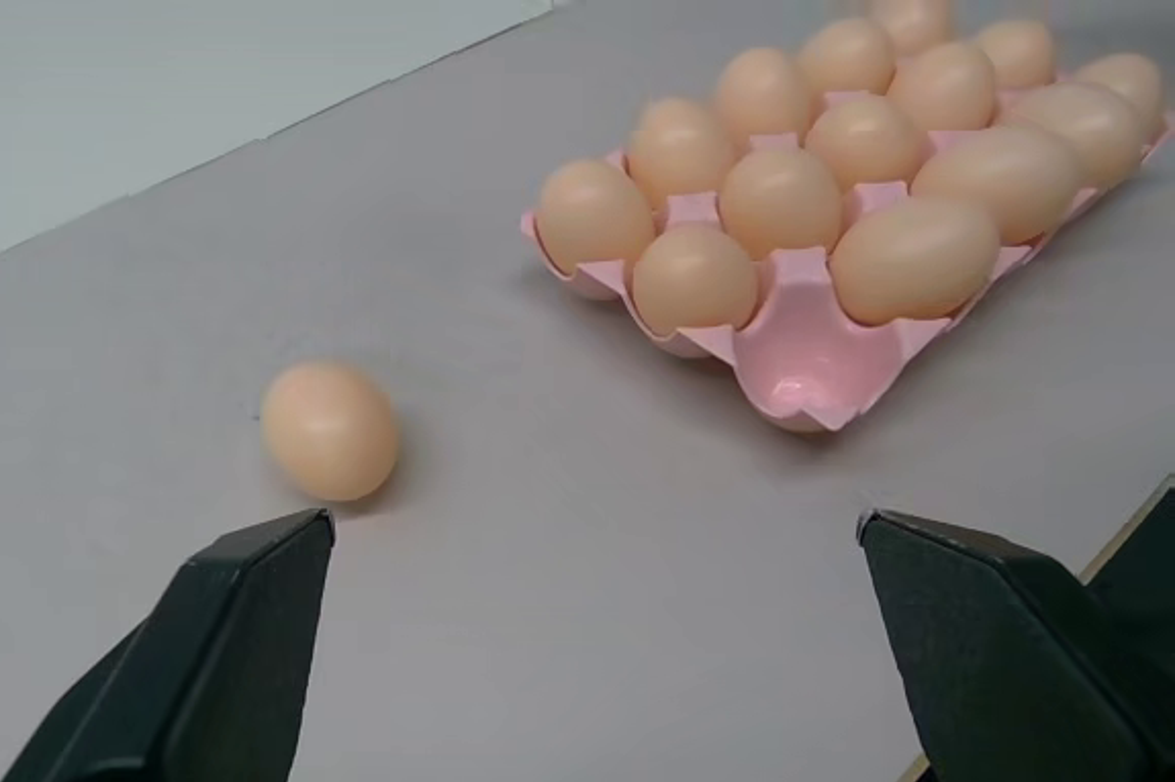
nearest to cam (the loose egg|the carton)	the loose egg
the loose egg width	4.4 cm
